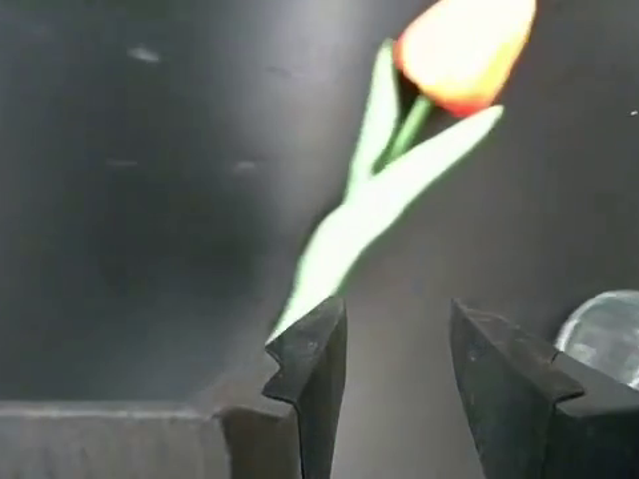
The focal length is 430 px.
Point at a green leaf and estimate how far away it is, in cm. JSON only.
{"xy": [370, 210], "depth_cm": 14.7}
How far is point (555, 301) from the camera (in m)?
0.184
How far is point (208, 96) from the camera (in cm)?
13.6
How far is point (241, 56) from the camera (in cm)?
13.7
